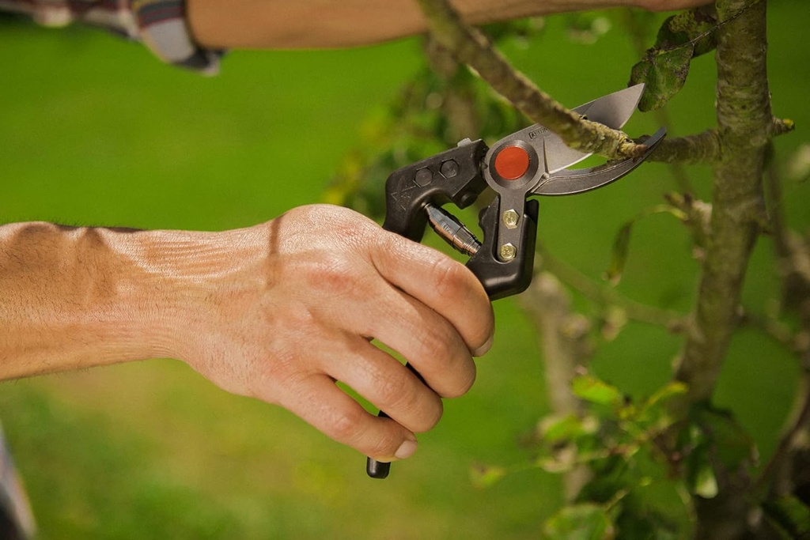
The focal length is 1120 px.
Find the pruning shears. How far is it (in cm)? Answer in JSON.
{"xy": [509, 204], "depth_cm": 51.1}
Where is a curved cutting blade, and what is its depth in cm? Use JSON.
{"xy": [593, 111], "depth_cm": 49.3}
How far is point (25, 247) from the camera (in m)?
0.55
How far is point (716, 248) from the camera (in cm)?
53.2
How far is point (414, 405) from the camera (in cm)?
49.7
